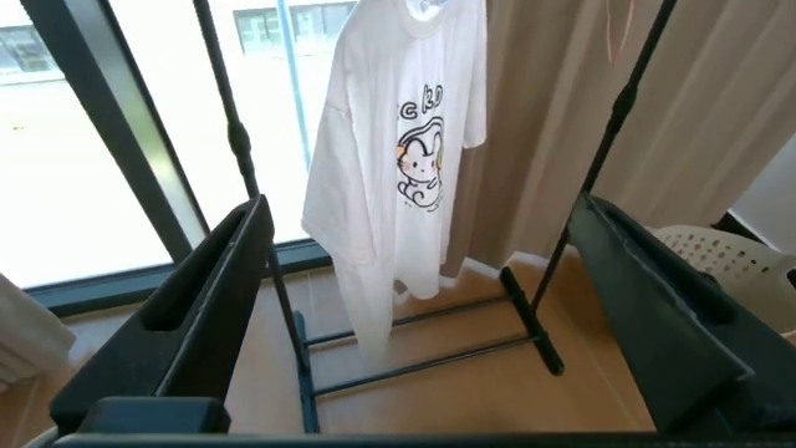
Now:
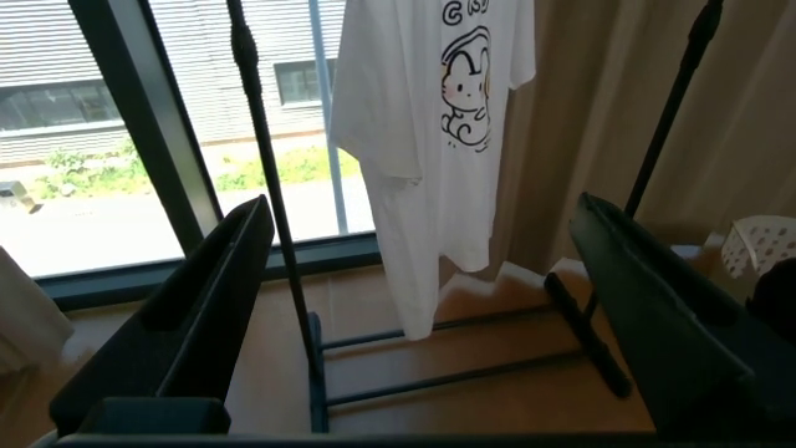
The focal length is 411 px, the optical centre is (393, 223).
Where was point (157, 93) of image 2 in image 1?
[119, 90]
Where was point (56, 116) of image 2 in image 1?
out of view
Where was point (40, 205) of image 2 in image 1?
out of view
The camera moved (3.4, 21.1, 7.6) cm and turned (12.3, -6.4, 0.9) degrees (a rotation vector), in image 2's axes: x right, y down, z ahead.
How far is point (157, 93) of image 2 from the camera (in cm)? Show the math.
Same point in image 1: (119, 90)
Lens distortion: small
Without the rotation = (119, 90) rotated by (-12.3, 6.4, -0.9) degrees = (189, 191)
Disparity in y = 191 − 93 = 98 px
Pixels from centre = 191 − 223 = -32 px
Depth = (focal length × move down − pixels from centre × move ahead) / disparity = (411 × 21.1 − (-32) × 7.6) / 98 = (8672.1 − (-243.2)) / 98 = 8915.3 / 98 = 91.0 cm
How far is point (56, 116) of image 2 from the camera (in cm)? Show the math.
Same point in image 1: out of view, so can't triangulate
Estimated depth ≈ 137.9 cm
